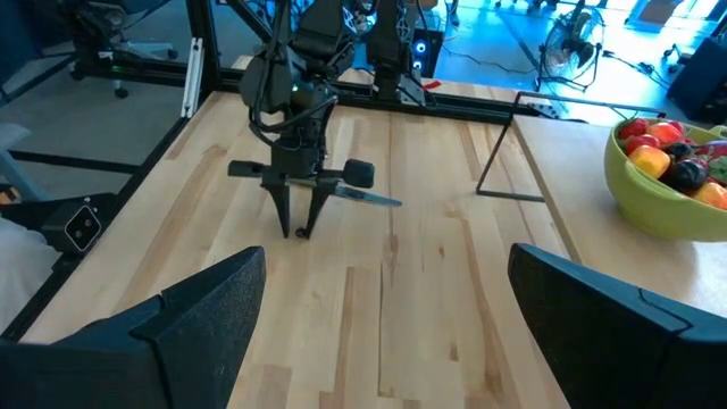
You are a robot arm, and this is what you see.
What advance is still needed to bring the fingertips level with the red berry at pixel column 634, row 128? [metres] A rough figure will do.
About 0.27 m along the axis.

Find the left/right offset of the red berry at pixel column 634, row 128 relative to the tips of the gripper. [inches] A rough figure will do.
Around 10 in to the right.

